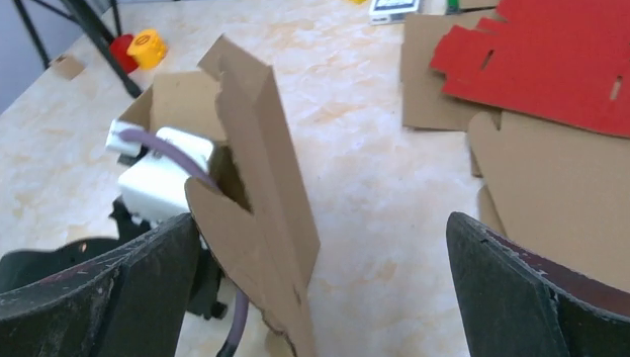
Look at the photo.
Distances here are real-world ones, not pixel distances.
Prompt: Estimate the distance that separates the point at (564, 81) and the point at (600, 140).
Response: ~7.4 centimetres

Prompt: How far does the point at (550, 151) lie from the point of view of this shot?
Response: That's 37.9 centimetres.

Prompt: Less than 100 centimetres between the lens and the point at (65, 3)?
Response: yes

